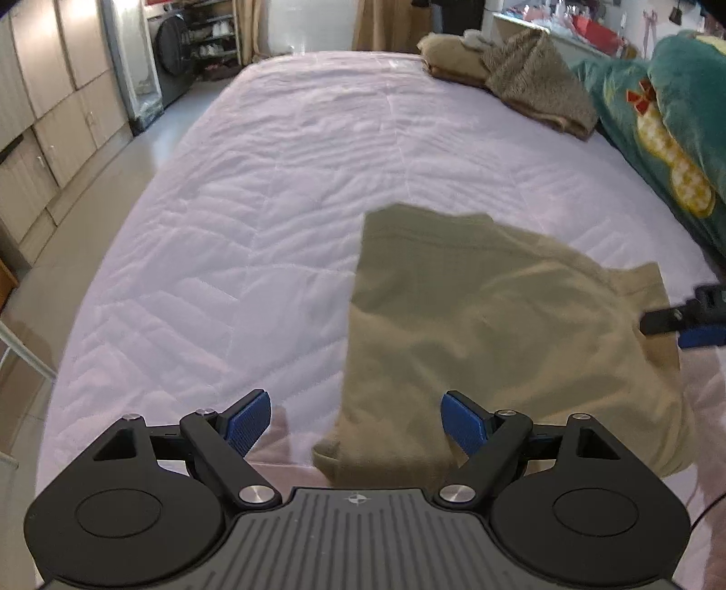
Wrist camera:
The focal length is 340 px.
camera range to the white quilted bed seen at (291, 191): 29 cm
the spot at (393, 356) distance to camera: 17 cm
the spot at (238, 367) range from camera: 19 cm
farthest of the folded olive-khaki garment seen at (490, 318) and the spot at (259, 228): the spot at (259, 228)
